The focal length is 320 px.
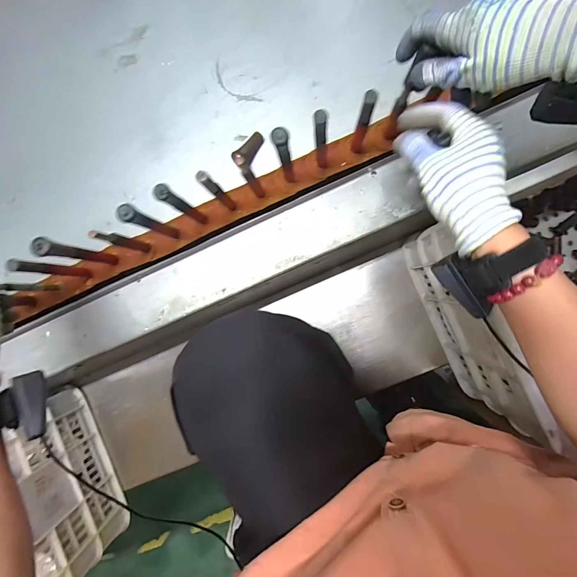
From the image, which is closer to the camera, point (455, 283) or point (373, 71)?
point (455, 283)

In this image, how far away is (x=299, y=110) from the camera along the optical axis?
20.05 inches

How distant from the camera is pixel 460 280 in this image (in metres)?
0.333

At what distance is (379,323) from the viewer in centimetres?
68.3

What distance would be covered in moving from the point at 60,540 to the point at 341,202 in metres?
0.744

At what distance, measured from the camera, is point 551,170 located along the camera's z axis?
14.38 inches

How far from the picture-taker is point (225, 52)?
1.714ft

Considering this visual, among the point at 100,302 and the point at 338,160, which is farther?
the point at 100,302

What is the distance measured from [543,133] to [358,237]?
29.0 cm

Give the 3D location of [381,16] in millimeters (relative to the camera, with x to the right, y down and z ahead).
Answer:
(144, -420, 500)

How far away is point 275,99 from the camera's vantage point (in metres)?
0.515

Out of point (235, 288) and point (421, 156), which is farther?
point (235, 288)

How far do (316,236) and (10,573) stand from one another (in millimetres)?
482

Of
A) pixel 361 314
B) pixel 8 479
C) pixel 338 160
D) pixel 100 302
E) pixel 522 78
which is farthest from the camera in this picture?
pixel 361 314

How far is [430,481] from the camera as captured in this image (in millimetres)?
254

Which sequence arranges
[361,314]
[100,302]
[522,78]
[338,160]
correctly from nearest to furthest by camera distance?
[522,78]
[338,160]
[100,302]
[361,314]

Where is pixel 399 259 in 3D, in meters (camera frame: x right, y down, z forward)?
(0.225, -0.060, 0.657)

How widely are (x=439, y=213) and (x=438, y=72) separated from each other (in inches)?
5.16

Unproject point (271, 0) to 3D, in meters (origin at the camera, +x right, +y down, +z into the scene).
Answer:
(-0.026, -0.453, 0.509)

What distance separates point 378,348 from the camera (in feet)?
2.256

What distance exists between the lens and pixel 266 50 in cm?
51.5

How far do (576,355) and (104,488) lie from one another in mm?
847

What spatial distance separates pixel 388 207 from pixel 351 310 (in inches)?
9.89
